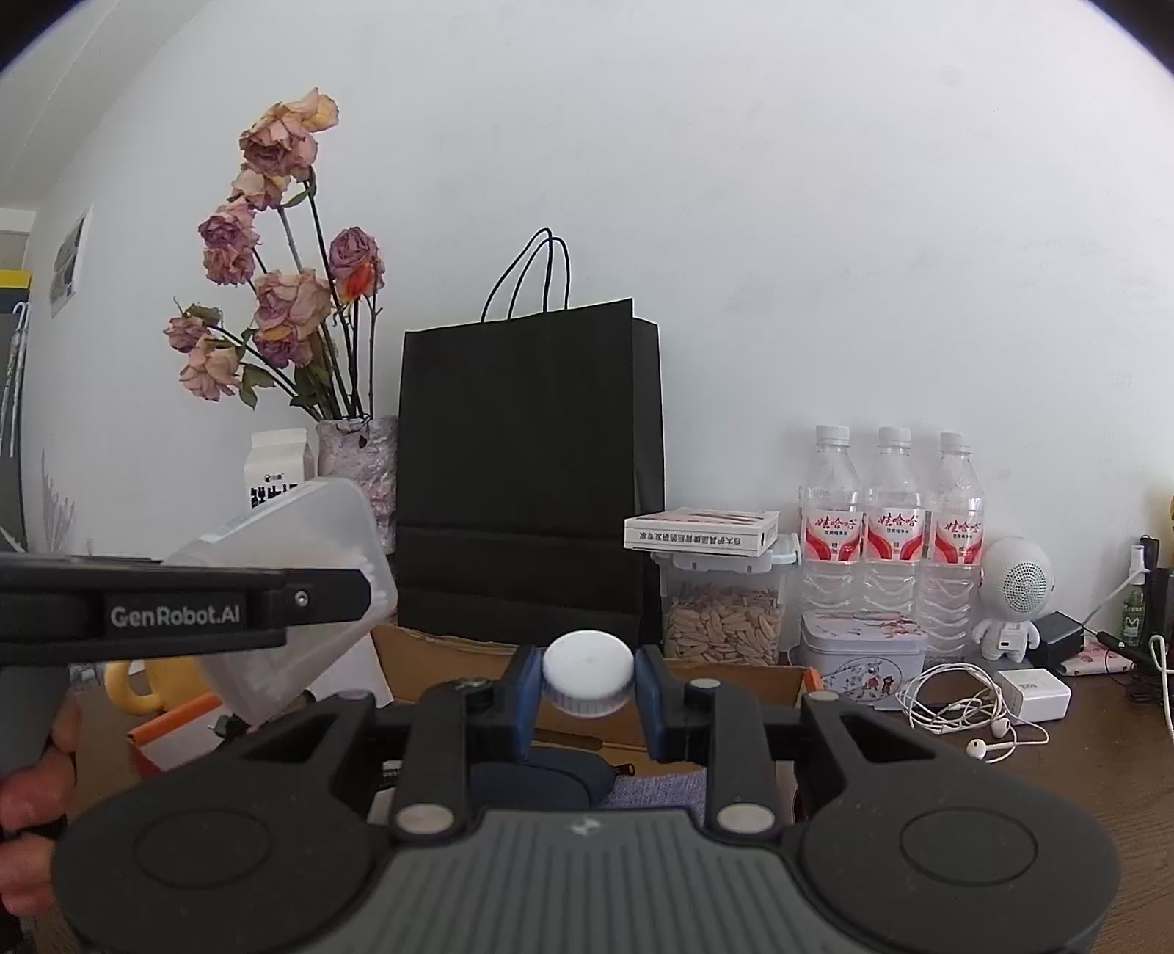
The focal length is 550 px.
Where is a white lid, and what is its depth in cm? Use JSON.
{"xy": [588, 667], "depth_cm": 12.9}
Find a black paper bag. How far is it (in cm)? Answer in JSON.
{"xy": [532, 442], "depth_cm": 47.9}
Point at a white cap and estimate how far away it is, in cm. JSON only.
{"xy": [829, 432], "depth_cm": 46.5}
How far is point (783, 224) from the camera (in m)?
0.473
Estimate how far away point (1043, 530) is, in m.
0.424
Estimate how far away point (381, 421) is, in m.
0.535
